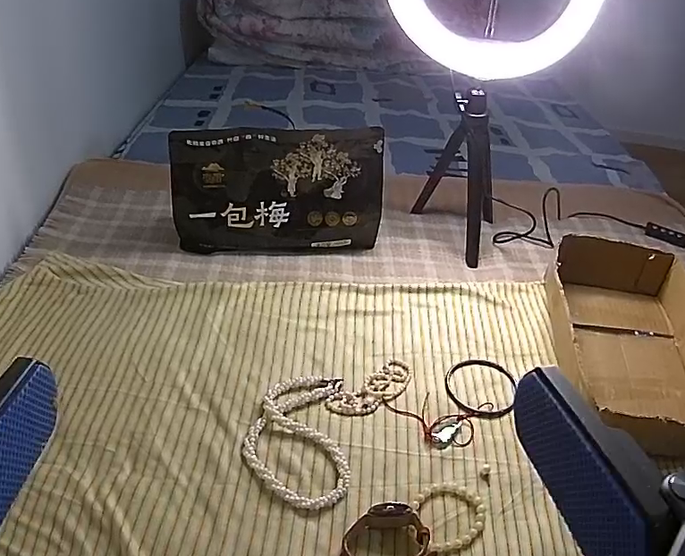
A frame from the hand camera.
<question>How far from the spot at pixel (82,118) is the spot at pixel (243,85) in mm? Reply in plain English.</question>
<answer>Close to 508 mm.</answer>
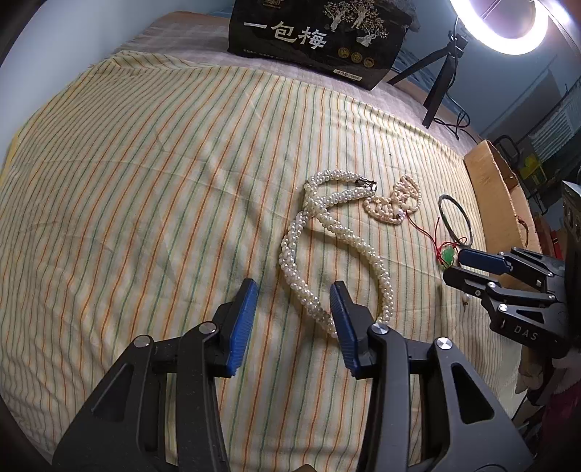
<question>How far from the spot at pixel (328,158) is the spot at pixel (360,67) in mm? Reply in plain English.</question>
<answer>Close to 204 mm.</answer>
